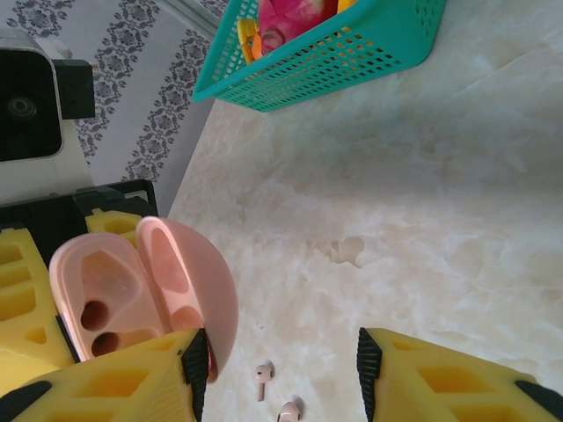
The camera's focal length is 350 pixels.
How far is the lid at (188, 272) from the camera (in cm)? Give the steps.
True size ≈ 4.2 cm
Edges: (167, 219), (225, 365)
Size in pixels = √((225 − 167)² + (365 − 219)²) = 157 px
Distance = focal length × true size / size in pixels = 350 × 4.2 / 157 = 9.4 cm
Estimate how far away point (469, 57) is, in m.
0.281
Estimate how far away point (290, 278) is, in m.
0.356
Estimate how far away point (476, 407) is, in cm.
5.7
